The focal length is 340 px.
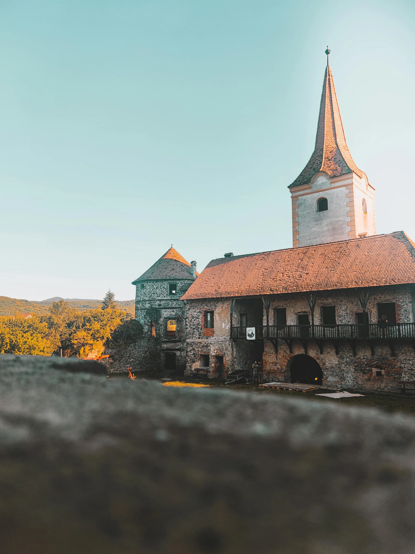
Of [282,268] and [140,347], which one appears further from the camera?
[140,347]

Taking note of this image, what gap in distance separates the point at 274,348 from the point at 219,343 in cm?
447

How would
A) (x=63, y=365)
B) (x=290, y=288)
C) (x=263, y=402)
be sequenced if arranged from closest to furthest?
(x=263, y=402) → (x=63, y=365) → (x=290, y=288)

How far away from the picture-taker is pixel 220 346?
2494cm

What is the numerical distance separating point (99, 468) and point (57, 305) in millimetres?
78917

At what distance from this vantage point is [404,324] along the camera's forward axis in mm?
17438

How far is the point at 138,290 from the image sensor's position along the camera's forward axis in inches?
1347

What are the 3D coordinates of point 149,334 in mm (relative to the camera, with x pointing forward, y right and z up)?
(32938, -5556, -5484)

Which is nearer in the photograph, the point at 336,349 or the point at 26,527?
the point at 26,527

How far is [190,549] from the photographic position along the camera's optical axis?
2.15 ft

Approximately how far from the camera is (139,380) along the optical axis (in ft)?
4.60

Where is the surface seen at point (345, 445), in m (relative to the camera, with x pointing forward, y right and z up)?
(0.87, 0.35, -0.43)

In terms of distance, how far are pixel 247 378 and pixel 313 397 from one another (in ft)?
26.6

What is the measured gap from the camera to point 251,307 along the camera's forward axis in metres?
26.2

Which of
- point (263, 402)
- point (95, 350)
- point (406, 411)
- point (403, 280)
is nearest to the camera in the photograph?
point (263, 402)

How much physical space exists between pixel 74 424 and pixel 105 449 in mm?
188

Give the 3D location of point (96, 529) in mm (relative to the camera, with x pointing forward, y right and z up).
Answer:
(709, -230, -520)

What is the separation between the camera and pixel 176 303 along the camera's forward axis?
3319cm

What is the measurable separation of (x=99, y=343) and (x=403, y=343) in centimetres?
2436

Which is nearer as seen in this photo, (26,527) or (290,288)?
(26,527)

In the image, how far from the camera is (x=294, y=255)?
80.8 feet

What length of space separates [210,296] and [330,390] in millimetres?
10345

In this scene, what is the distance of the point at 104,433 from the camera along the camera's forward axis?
3.25 ft
